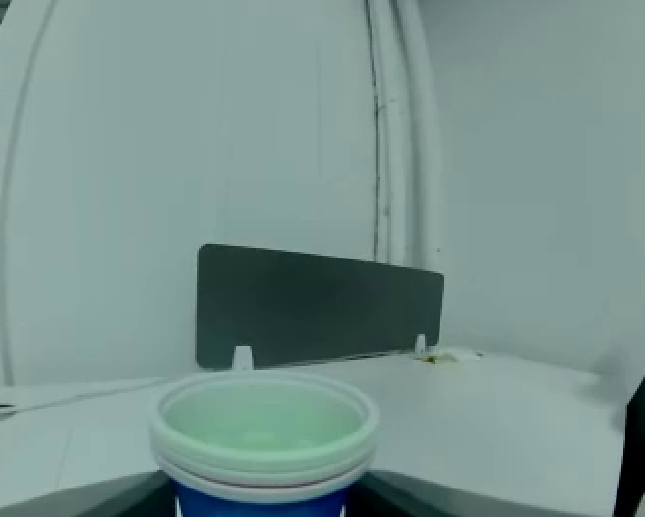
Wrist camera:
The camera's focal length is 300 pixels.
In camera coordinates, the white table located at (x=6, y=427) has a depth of 19.2 cm.
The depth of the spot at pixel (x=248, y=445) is 8.2 cm.
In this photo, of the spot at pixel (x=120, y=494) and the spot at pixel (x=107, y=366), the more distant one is the spot at pixel (x=107, y=366).
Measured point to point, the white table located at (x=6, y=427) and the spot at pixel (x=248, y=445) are 39.1 cm apart.
